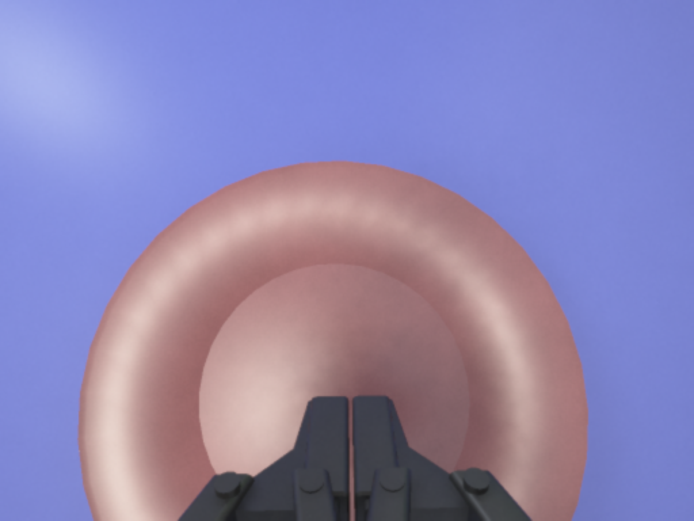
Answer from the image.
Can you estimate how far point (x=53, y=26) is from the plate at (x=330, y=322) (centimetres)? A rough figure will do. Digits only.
19
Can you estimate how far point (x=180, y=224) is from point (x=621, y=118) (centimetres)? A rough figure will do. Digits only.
20
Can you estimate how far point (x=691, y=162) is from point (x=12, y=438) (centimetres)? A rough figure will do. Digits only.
32
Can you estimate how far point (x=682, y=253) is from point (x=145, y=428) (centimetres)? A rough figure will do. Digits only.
24
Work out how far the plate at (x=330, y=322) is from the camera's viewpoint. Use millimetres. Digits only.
181
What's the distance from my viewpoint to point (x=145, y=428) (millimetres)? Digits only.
167
